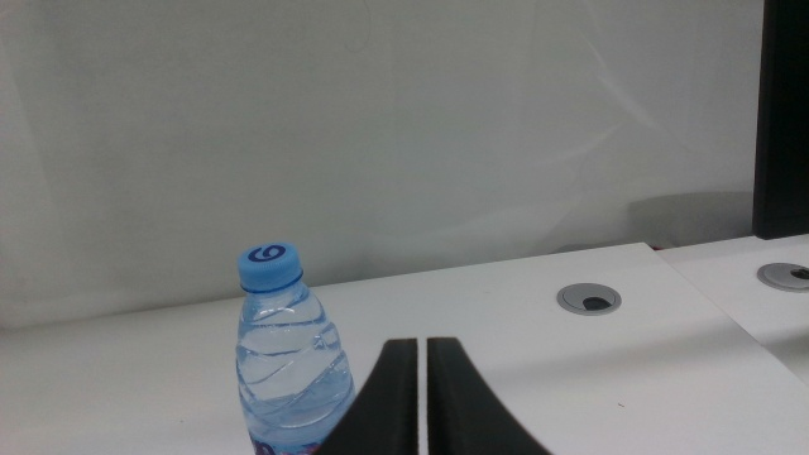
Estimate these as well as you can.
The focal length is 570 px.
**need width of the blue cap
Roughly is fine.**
3 centimeters.

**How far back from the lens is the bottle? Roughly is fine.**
29 centimeters.

